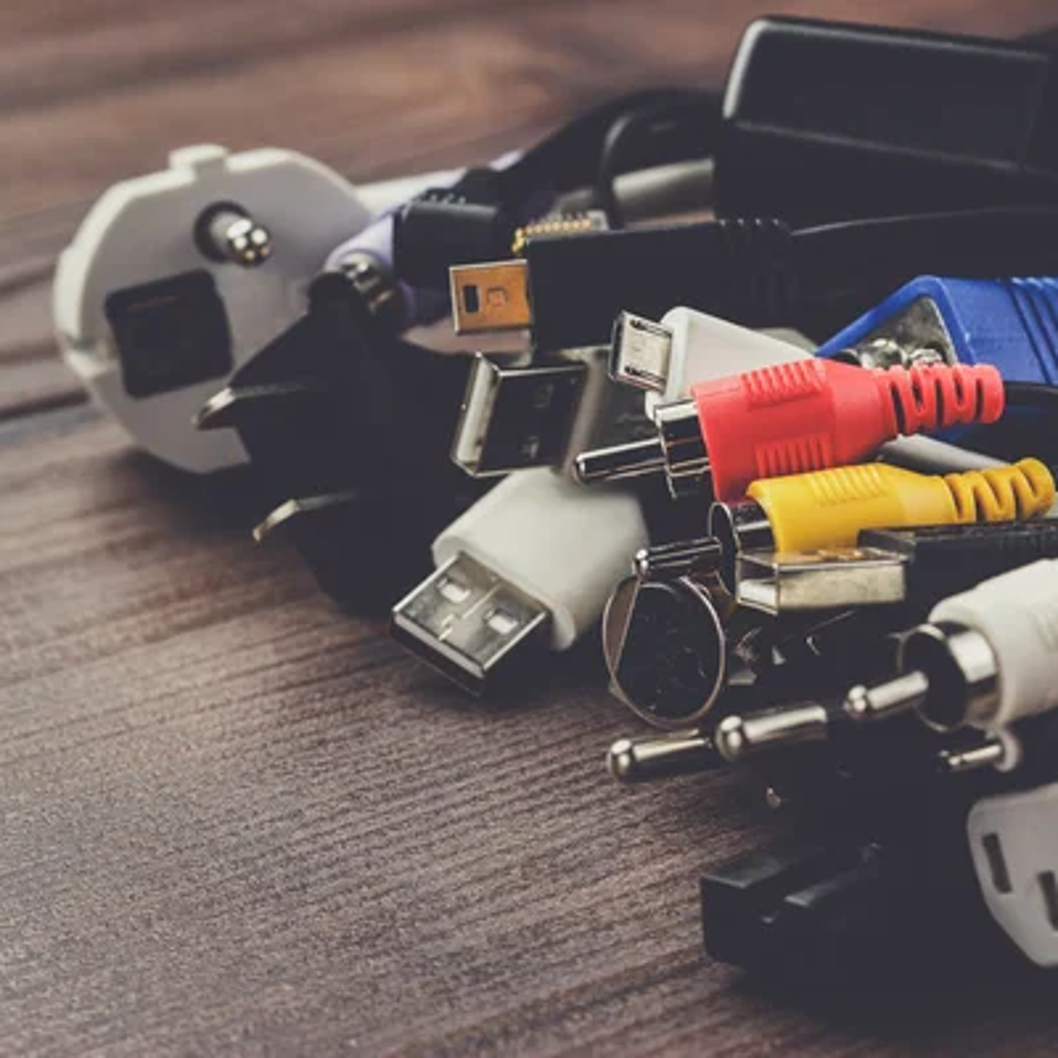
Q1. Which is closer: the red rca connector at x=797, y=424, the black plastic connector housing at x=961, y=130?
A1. Pretty sure it's the red rca connector.

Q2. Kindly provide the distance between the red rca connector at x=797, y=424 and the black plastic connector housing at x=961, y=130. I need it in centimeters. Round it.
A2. It comes to 7 cm.

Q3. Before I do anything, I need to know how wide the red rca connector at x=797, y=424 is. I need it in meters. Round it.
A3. roughly 0.01 m

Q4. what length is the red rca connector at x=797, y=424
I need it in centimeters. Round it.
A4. 4 cm end to end.

